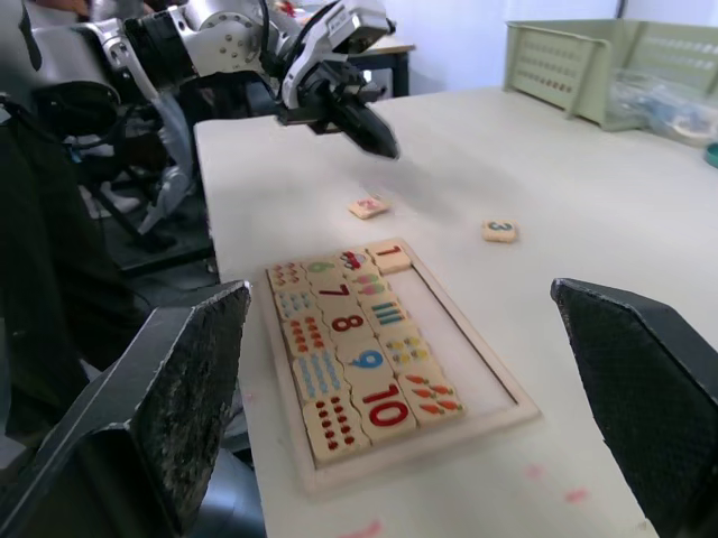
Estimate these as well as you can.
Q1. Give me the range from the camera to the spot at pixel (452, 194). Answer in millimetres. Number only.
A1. 459

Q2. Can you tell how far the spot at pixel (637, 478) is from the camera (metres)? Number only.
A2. 0.072

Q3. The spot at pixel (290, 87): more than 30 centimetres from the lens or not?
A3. yes

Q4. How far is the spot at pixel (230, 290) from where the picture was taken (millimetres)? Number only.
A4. 93

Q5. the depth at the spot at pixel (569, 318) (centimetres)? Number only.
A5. 9.5

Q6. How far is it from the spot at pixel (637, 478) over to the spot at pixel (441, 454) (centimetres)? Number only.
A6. 15.7

